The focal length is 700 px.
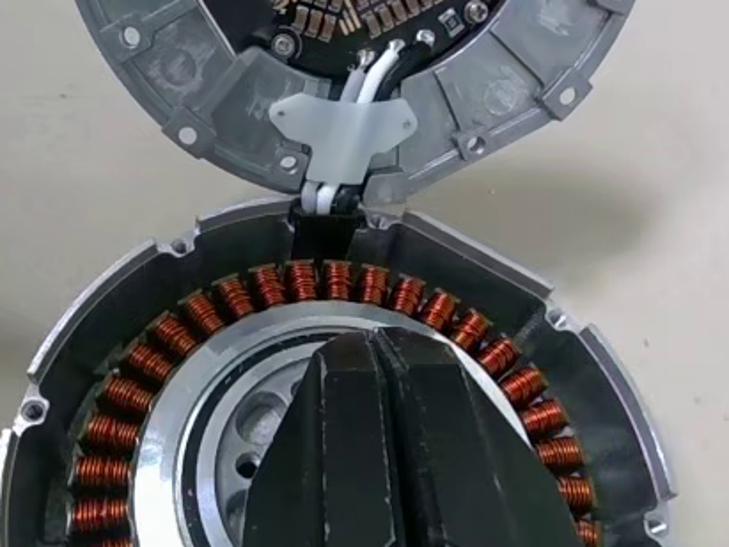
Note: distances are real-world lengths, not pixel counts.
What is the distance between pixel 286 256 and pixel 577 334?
1.98 inches

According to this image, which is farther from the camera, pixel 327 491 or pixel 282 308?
pixel 282 308

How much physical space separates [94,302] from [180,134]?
2.9 centimetres

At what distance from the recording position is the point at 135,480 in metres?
0.097

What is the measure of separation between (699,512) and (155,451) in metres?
0.098

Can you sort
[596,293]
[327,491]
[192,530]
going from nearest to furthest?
[327,491]
[192,530]
[596,293]

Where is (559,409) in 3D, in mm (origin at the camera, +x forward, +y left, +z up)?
(115, -31, -22)

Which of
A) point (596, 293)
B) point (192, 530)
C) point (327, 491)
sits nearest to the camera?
point (327, 491)

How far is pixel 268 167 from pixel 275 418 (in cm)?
4.0

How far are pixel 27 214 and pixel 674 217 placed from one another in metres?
0.144

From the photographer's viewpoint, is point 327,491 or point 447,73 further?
point 447,73

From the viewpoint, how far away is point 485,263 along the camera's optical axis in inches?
4.68

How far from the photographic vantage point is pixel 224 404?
10.3 cm

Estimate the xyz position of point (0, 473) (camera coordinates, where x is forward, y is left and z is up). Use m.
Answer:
(0.087, 0.048, -0.027)

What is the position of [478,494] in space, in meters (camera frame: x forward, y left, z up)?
(0.065, -0.010, -0.020)

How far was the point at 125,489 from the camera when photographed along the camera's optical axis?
9.7 cm

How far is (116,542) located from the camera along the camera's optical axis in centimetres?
9.4

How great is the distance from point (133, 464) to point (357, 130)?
0.061 metres

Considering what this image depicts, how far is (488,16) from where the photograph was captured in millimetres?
112

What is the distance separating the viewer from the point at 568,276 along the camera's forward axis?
153mm

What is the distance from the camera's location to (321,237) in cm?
11.9

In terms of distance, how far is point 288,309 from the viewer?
109 millimetres

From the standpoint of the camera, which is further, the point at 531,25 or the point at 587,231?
the point at 587,231
